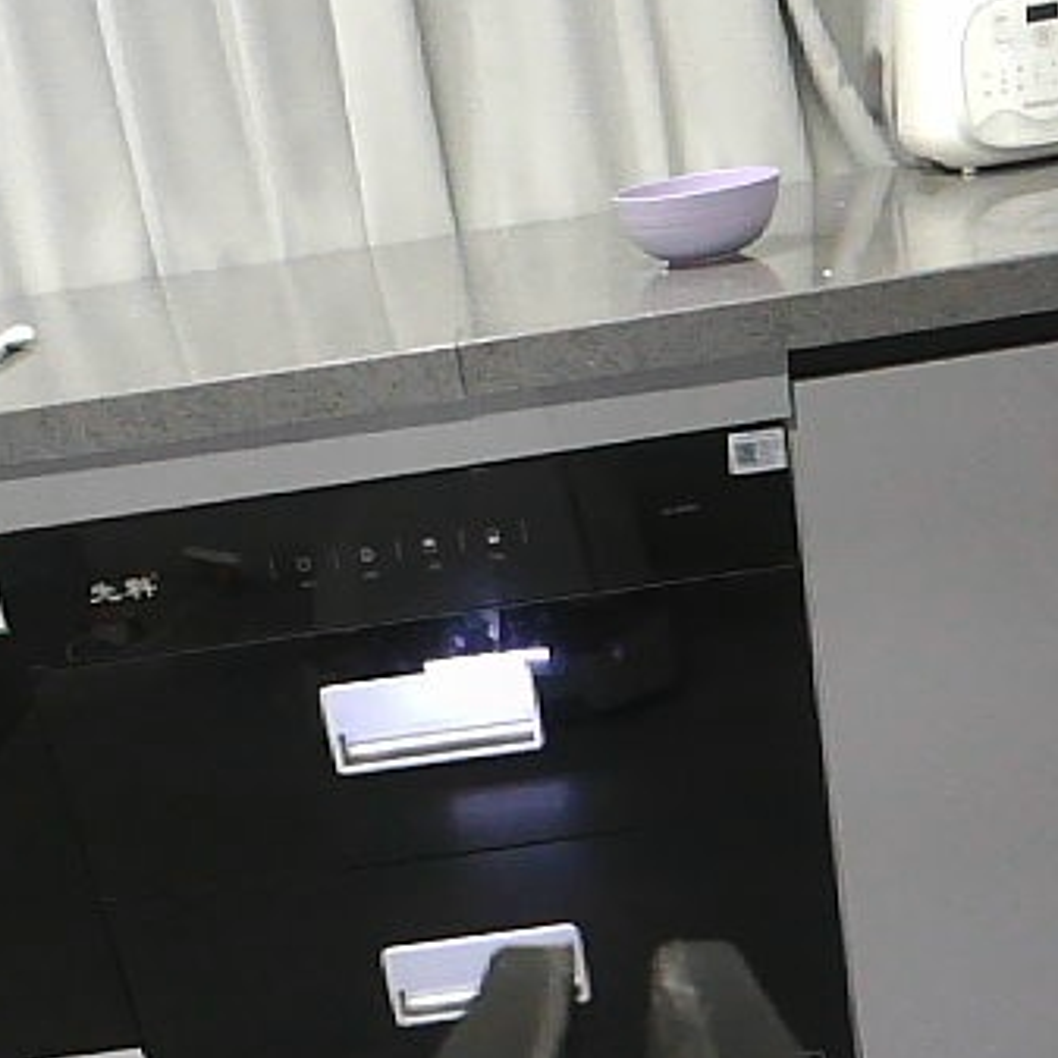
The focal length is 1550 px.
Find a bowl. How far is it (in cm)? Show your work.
Position in the image: (692, 218)
Opposite edges: (626, 227), (772, 206)
Span in pixels = √((772 − 626)² + (227 − 206)²) = 148 px
Actual span ≈ 11.2 cm
Distance from the camera = focal length × actual span / span in pixels = 1550 × 11.2 / 148 = 117.3 cm
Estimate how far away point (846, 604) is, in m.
1.152
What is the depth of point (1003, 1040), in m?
1.306
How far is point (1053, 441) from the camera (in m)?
1.100
